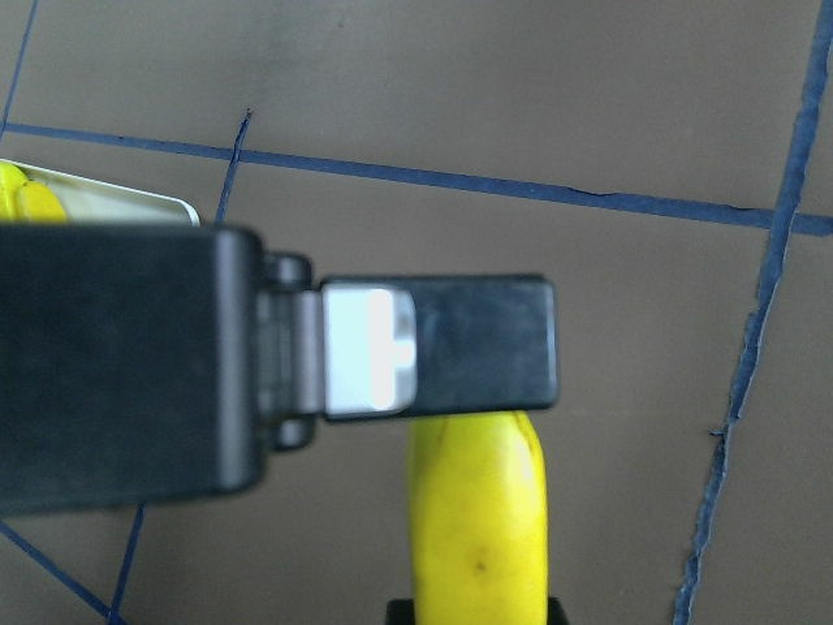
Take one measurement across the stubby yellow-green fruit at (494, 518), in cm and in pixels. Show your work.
Real size ≈ 3.0 cm
Edges: (410, 521), (546, 517)
Size in pixels = √((546 - 410)² + (521 - 517)²) = 136 px
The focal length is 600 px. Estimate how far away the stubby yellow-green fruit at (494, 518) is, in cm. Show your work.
Distance from the camera = focal length × real size / size in pixels = 600 × 3.0 / 136 = 13.2 cm
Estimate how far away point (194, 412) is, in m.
0.072
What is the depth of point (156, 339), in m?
0.072
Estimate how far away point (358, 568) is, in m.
0.390
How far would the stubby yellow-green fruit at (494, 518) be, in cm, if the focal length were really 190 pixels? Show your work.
Distance from the camera = focal length × real size / size in pixels = 190 × 3.0 / 136 = 4.2 cm
